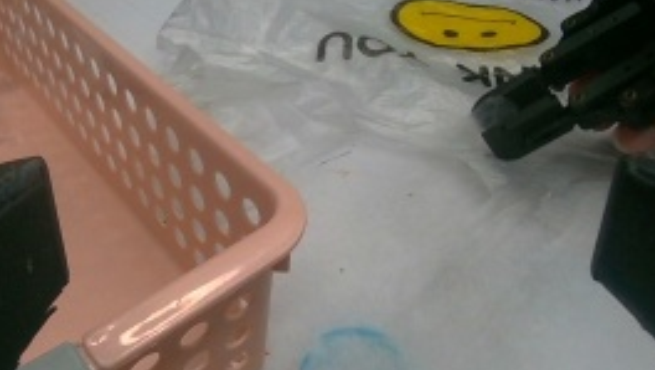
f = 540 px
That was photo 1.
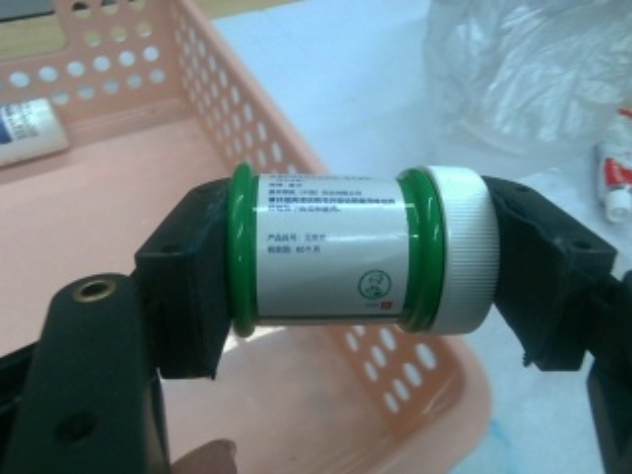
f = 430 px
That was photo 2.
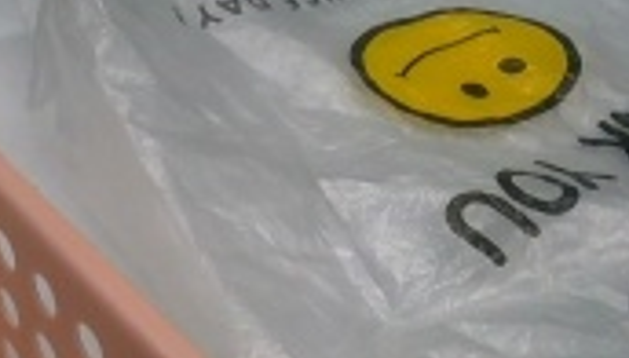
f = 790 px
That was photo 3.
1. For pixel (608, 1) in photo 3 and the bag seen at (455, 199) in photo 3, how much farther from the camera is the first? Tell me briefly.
Roughly 15.2 cm farther from the camera.
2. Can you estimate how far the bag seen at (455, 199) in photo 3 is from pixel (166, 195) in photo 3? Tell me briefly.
I get 10.4 cm.
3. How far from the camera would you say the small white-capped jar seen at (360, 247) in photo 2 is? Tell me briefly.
That's 9.1 cm.
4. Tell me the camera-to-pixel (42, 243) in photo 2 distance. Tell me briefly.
Roughly 23.0 cm from the viewpoint.
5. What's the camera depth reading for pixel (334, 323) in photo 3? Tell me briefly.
About 23.7 cm.
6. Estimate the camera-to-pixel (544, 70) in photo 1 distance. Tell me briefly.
I'd say 29.0 cm.
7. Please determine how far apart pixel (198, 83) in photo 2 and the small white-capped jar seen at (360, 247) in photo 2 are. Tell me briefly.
~21.1 cm
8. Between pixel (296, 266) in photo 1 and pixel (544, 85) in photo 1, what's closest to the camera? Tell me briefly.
Pixel (296, 266) in photo 1 sits closer.
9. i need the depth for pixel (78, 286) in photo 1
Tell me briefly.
That's 21.3 cm.
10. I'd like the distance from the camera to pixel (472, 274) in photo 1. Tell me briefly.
Estimated at 23.7 cm.
